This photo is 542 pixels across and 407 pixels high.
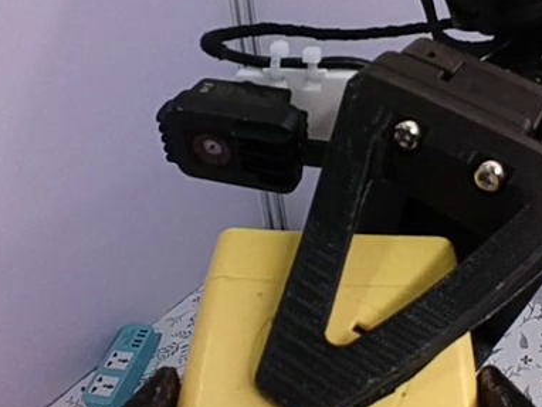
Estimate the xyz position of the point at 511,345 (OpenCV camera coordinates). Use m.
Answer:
(0.308, 0.194, 0.563)

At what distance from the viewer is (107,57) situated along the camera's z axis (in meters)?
0.597

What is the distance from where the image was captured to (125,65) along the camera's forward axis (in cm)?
62.3

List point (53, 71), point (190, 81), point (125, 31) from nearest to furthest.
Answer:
point (53, 71), point (125, 31), point (190, 81)

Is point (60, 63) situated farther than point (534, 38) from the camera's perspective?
Yes

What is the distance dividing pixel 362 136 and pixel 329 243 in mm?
27

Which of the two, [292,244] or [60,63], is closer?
[292,244]

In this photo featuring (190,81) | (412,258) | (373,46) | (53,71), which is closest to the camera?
(412,258)

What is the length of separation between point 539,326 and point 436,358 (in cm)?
60.9

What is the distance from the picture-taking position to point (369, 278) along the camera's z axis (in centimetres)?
9.9

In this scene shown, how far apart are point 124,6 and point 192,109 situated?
519 millimetres

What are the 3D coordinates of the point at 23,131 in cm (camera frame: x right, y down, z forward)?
(-29.6, -7.8, 52.2)

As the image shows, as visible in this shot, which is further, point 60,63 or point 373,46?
point 373,46

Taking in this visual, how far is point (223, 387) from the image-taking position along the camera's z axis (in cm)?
9.0

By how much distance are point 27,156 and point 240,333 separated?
0.527m

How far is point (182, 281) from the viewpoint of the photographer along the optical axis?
0.781 metres

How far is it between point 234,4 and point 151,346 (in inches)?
21.91

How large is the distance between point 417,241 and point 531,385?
0.526 metres

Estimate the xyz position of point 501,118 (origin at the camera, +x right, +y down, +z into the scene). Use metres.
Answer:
(0.054, -0.019, 0.104)

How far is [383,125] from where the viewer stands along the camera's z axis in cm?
10.9

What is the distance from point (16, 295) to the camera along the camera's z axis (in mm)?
543

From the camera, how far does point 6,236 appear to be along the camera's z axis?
524 mm

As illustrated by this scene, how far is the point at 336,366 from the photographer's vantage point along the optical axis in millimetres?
86
